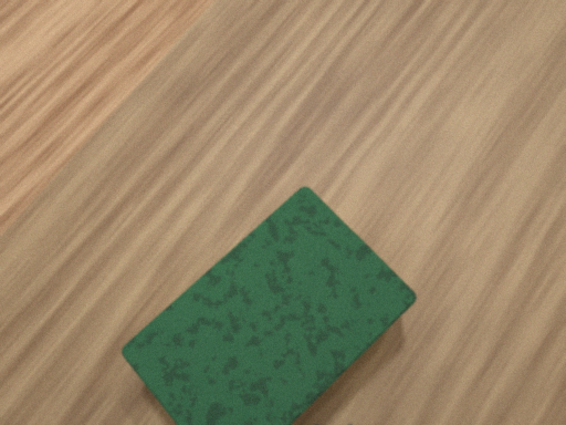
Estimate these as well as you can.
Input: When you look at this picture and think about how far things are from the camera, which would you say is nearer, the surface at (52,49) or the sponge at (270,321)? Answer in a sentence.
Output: Of the surface at (52,49) and the sponge at (270,321), the one in front from the camera's view is the sponge at (270,321).
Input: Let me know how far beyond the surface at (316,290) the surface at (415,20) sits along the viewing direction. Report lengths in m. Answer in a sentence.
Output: The extra depth of the surface at (415,20) over the surface at (316,290) is 0.068 m.
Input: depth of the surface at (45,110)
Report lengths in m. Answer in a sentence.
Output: From the lens, the surface at (45,110) is about 0.243 m away.
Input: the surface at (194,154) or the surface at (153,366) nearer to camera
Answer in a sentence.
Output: Measured from the camera, the closer of the surface at (194,154) and the surface at (153,366) is the surface at (153,366).
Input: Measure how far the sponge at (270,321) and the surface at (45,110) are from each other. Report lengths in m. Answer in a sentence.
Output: From the sponge at (270,321) to the surface at (45,110) it is 0.153 m.
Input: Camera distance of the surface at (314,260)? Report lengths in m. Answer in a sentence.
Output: The range from the camera to the surface at (314,260) is 0.182 m.
